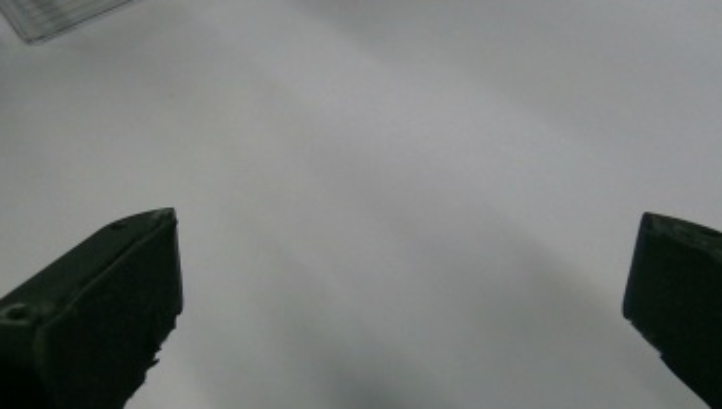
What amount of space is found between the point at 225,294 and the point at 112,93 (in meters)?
0.14

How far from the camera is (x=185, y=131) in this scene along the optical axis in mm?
217

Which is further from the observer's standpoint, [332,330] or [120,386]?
[332,330]

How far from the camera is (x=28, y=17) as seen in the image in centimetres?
27.5

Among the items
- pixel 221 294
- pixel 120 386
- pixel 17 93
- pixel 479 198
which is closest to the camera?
pixel 120 386

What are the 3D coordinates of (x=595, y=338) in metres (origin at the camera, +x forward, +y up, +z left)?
(0.154, -0.045, -0.078)

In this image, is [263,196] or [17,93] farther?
[17,93]

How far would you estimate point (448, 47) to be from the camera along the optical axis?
24.8 centimetres

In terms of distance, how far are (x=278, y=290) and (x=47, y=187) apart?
0.12m

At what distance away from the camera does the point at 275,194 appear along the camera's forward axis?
19.3cm

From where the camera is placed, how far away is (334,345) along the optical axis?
0.512ft

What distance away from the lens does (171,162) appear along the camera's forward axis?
20.6cm

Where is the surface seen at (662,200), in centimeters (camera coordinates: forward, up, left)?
(18.5, 0.2, -12.2)

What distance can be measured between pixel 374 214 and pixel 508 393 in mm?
80

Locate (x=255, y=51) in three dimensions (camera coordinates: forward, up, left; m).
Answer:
(0.252, 0.086, 0.059)

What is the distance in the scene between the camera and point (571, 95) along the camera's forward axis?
0.22 m

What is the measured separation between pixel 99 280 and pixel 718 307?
94mm

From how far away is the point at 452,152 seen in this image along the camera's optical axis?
8.01 inches

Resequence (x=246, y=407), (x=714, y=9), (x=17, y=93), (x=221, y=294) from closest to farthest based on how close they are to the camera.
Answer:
(x=246, y=407) → (x=221, y=294) → (x=17, y=93) → (x=714, y=9)

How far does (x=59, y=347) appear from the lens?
0.06 meters

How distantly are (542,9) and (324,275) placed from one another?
0.21m

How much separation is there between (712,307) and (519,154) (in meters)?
0.14
